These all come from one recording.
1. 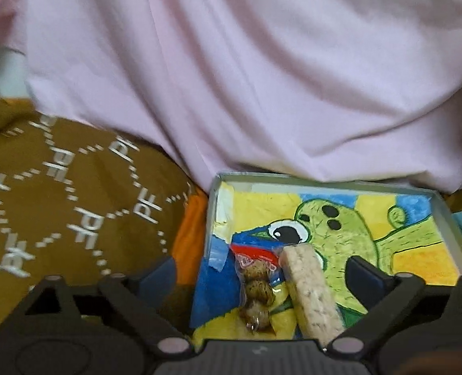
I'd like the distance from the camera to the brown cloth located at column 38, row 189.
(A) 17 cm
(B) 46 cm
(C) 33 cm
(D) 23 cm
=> D
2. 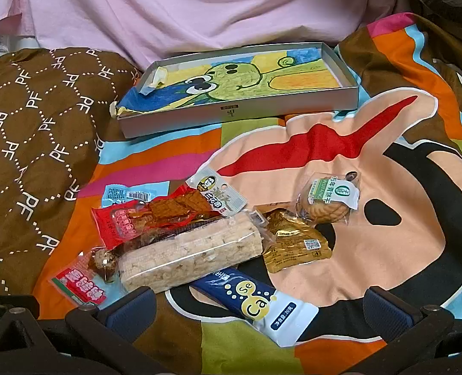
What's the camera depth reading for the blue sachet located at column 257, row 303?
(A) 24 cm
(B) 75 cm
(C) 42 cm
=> A
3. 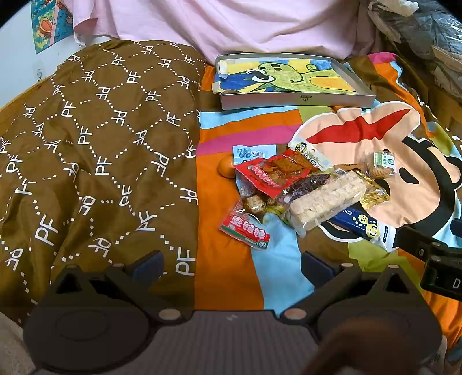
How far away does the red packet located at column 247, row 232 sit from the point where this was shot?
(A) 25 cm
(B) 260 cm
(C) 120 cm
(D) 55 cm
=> A
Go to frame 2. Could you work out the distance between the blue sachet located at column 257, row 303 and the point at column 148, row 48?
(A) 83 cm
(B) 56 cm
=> B
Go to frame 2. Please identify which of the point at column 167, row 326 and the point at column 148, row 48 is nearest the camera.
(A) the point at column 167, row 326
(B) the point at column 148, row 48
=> A
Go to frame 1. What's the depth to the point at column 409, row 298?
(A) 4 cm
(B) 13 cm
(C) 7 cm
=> C
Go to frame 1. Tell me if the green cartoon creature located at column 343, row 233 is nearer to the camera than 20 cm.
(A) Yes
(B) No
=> B
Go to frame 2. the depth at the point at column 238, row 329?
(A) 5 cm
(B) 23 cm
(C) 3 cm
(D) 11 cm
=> B
